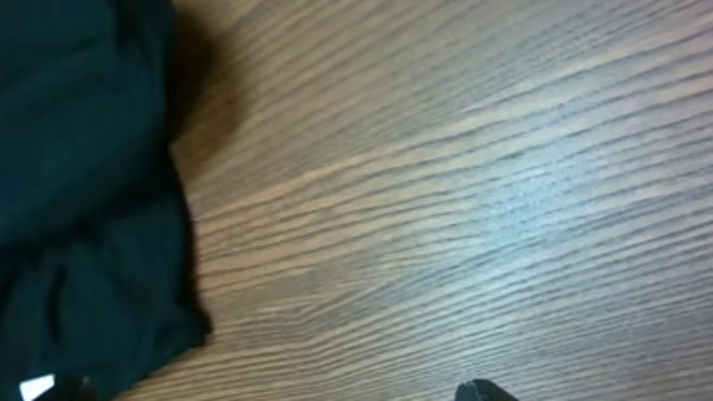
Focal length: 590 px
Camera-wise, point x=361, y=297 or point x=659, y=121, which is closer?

Point x=659, y=121

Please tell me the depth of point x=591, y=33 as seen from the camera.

29.7 centimeters

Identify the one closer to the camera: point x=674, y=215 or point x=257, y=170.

Point x=674, y=215

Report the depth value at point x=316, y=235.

33.9 centimeters

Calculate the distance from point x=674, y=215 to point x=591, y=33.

9.3 centimeters

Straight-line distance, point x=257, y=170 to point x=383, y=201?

8.4 centimeters

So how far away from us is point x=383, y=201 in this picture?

32.7 centimeters

